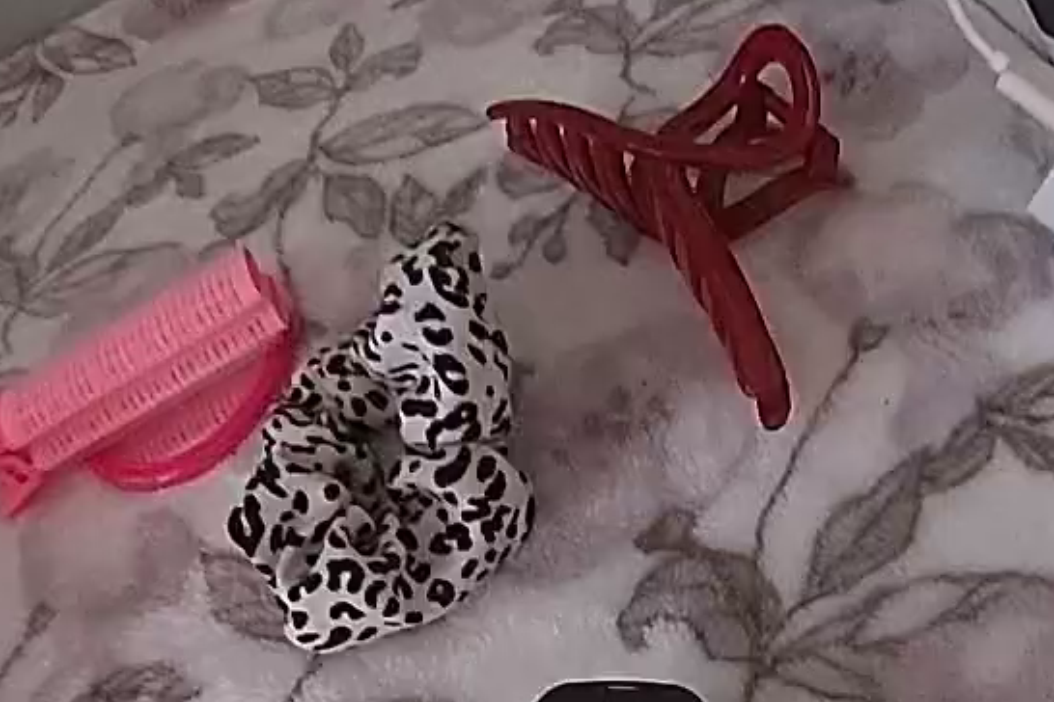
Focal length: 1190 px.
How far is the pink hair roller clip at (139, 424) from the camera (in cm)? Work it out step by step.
True size ≈ 4.7 cm
Edge pixels: (86, 335), (175, 486)
Size in pixels = √((175 − 86)² + (486 − 335)²) = 175 px
Depth = focal length × true size / size in pixels = 1190 × 4.7 / 175 = 32.0 cm
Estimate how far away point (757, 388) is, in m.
0.226
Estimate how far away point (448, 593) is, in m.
0.246
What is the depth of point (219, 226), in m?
0.361
